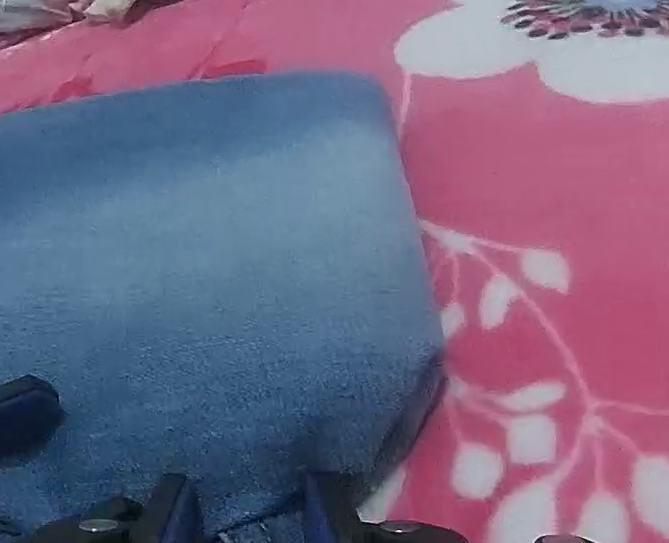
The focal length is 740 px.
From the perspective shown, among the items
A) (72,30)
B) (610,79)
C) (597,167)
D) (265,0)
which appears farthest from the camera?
(72,30)

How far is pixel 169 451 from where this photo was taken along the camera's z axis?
0.161 metres

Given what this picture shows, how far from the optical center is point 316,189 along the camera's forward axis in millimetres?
226

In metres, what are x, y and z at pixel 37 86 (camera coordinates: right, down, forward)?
(-0.233, -0.151, 0.550)

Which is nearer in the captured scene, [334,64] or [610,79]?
[610,79]

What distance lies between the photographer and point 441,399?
0.584 ft

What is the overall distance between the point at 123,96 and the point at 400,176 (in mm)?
126

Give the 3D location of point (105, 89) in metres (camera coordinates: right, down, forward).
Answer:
(-0.155, -0.127, 0.484)

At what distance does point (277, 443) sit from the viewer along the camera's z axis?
0.517 ft

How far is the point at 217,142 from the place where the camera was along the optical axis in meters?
0.263

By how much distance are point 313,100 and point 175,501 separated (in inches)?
7.84

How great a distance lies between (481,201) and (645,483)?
0.128m

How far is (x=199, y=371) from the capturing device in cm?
17.2

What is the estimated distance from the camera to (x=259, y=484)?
0.155m

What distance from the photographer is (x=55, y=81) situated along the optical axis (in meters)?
0.542

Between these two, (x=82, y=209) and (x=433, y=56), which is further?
(x=433, y=56)

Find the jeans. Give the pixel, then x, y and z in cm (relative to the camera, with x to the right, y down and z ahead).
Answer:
(137, 253), at (-5.7, -0.6, 21.2)
